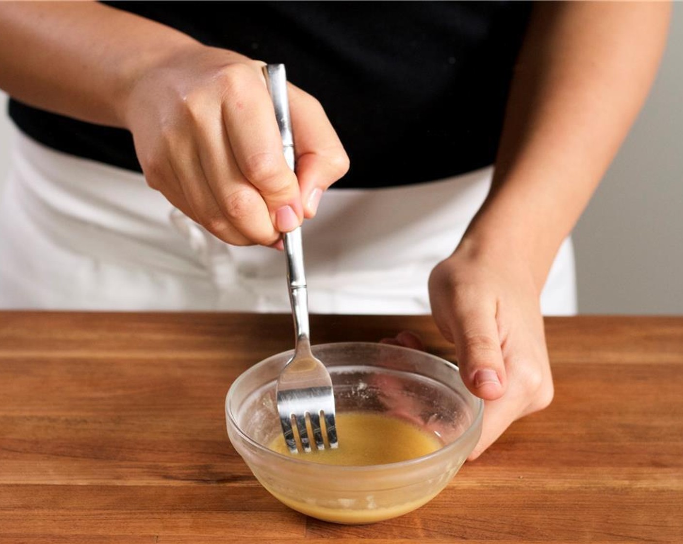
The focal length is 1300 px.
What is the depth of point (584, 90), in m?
0.781
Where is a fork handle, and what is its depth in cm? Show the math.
Position in the image: (296, 234)
Edges: (277, 64), (302, 346)
Span in the image = sqrt((302 - 277)^2 + (346 - 64)^2) = 283 px
True span ≈ 13.5 cm
Distance from the camera = focal length * true span / span in the image = 1300 * 13.5 / 283 = 62.0 cm
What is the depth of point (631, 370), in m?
0.720
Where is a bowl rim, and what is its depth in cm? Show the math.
Position in the image: (356, 467)
Edges: (227, 415), (480, 419)
Span in the image = sqrt((480 - 227)^2 + (419 - 415)^2) = 253 px
True span ≈ 10.9 cm
Distance from the camera = focal length * true span / span in the image = 1300 * 10.9 / 253 = 56.0 cm
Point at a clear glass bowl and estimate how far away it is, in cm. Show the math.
Position in the image: (358, 391)
Edges: (234, 443), (481, 418)
Span in the image = sqrt((481 - 234)^2 + (443 - 418)^2) = 248 px
True span ≈ 12.0 cm
Distance from the camera = focal length * true span / span in the image = 1300 * 12.0 / 248 = 62.9 cm
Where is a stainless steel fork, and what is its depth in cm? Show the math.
Position in the image: (301, 368)
Edges: (276, 64), (309, 450)
Span in the image = sqrt((309 - 276)^2 + (450 - 64)^2) = 387 px
True span ≈ 18.3 cm
Distance from the camera = focal length * true span / span in the image = 1300 * 18.3 / 387 = 61.5 cm
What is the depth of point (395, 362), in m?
0.662
